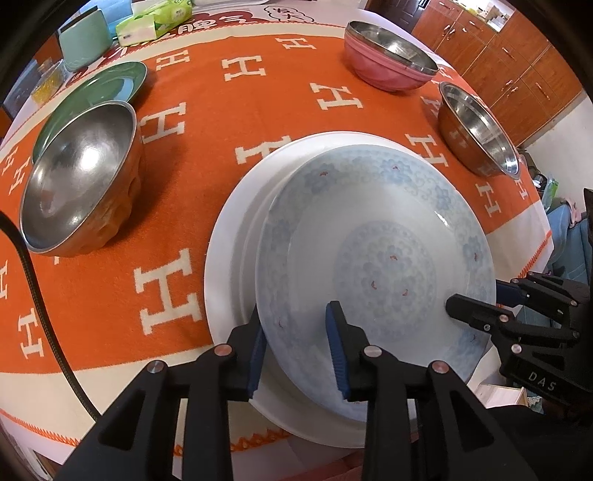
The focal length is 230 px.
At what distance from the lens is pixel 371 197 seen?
0.149 m

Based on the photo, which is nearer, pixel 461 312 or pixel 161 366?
pixel 161 366

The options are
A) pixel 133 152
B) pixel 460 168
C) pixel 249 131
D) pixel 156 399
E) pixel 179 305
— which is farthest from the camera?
pixel 460 168

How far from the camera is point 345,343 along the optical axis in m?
0.082

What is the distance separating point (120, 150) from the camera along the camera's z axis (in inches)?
4.06

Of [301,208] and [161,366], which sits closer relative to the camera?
[161,366]

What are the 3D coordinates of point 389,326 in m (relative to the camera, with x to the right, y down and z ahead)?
(0.061, 0.048, 0.132)

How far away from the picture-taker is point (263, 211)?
0.428 feet

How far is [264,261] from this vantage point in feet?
0.352

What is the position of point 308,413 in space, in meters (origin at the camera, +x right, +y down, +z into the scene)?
(0.007, 0.090, 0.103)

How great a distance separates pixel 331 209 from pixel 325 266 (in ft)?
0.118

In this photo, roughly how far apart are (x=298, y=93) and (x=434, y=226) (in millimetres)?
175

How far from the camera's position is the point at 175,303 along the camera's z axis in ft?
0.401

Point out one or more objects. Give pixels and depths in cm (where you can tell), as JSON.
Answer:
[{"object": "blue-patterned plate", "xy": [374, 259], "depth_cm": 14.1}, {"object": "steel bowl", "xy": [82, 178]}, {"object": "larger white plate", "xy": [237, 222], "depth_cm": 12.6}, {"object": "green plate", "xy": [111, 81]}]

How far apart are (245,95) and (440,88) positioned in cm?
21.5

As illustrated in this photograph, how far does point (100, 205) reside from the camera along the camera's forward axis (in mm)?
80

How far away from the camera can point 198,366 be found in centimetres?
6.3

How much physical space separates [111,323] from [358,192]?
0.628 ft
